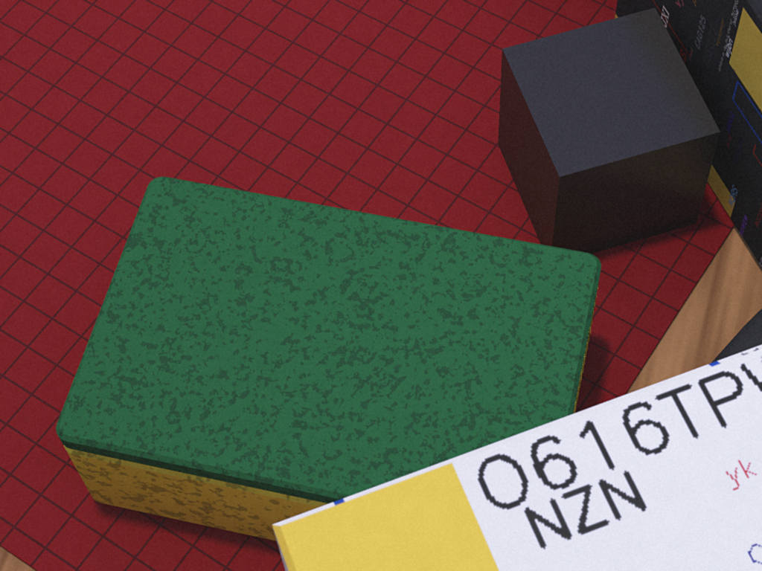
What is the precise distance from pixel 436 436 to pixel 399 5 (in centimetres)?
15.6

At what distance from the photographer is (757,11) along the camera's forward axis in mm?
327

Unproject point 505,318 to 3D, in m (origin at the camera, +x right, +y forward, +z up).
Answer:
(0.027, 0.326, -0.007)

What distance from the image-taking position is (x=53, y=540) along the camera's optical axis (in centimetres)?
34.5

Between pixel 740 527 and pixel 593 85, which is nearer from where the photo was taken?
pixel 740 527

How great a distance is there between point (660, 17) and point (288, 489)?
15.9 cm

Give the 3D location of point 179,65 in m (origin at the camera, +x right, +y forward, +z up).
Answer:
(-0.056, 0.414, 0.061)

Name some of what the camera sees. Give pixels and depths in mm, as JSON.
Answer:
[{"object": "block", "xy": [605, 133], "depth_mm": 348}]

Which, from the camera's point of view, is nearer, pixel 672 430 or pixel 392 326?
pixel 672 430

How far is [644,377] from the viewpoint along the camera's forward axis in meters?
0.361

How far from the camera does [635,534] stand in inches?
6.58

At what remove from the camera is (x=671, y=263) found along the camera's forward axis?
14.78 inches

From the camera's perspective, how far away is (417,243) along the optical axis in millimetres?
337

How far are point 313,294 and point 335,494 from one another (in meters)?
0.048

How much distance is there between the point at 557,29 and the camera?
41.5 cm

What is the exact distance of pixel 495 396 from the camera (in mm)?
317

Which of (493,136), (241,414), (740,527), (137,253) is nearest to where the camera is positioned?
(740,527)

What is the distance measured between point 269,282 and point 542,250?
0.062 metres
